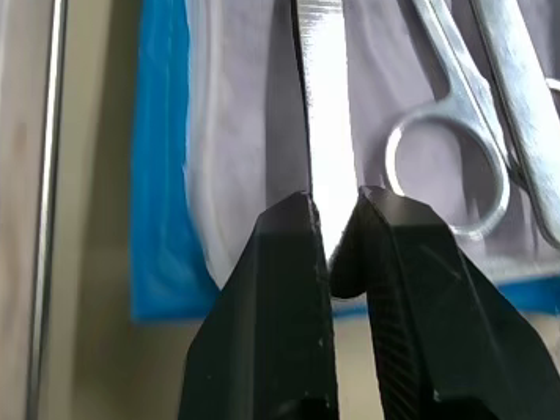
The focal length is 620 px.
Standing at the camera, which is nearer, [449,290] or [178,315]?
[449,290]

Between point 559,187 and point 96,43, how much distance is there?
3.88 inches

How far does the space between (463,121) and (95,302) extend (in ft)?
0.26

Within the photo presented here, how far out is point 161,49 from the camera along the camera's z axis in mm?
115

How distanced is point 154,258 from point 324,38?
0.05 metres

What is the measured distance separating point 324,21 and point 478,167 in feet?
0.13

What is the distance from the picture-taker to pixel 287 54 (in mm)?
120

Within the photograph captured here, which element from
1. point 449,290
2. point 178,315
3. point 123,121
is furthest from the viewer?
point 123,121

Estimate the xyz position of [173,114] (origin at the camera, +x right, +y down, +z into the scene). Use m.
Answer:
(-0.019, -0.018, 0.112)

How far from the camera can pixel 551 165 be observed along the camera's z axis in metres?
0.11

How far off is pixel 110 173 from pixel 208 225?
0.03 meters

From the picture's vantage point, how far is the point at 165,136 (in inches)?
4.35

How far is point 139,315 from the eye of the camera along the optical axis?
0.10m

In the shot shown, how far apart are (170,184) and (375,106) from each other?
4.1 cm

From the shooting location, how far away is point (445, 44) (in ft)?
0.39

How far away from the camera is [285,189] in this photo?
0.11m

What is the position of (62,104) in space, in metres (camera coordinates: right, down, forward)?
(-0.047, -0.023, 0.132)

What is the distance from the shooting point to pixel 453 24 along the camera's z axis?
0.394 feet

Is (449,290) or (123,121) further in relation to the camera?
(123,121)

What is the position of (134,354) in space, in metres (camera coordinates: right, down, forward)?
(-0.027, 0.027, 0.119)

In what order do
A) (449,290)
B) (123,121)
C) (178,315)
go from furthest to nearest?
(123,121), (178,315), (449,290)

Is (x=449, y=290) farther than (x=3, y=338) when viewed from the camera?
No

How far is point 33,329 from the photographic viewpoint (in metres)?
0.12
